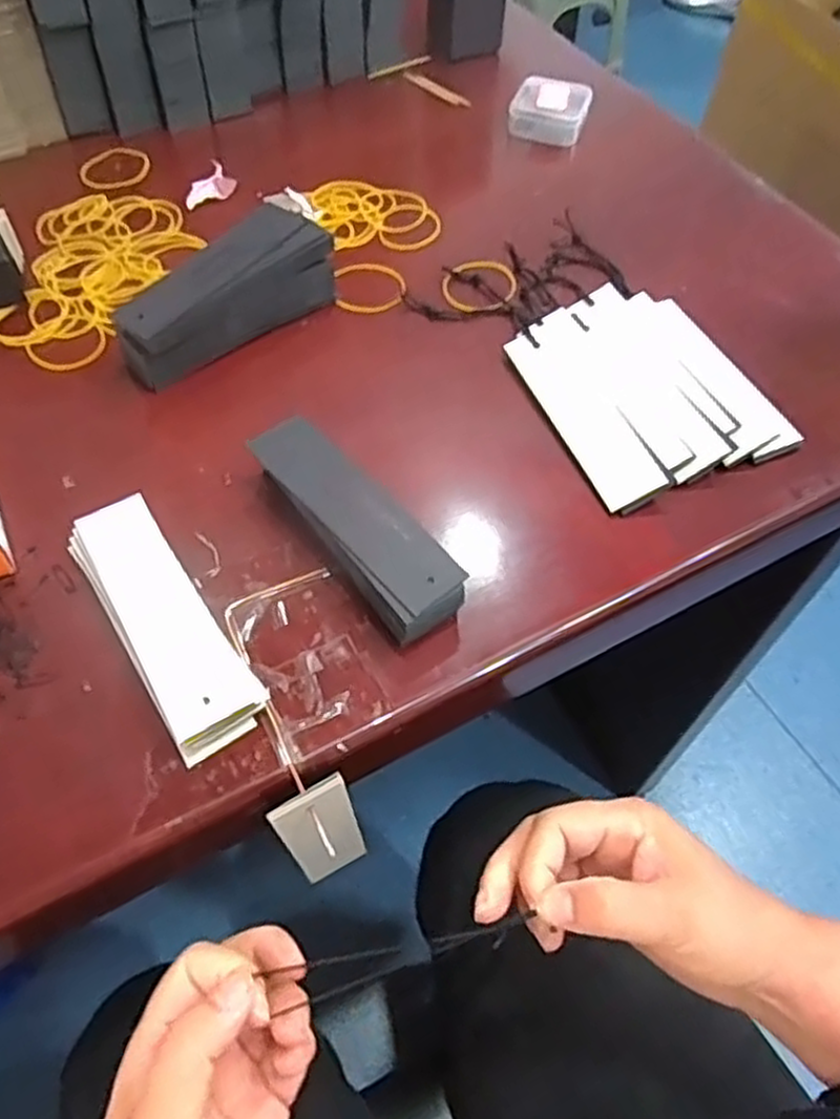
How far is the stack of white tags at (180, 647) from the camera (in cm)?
35.4
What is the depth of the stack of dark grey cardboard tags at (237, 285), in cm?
45.9
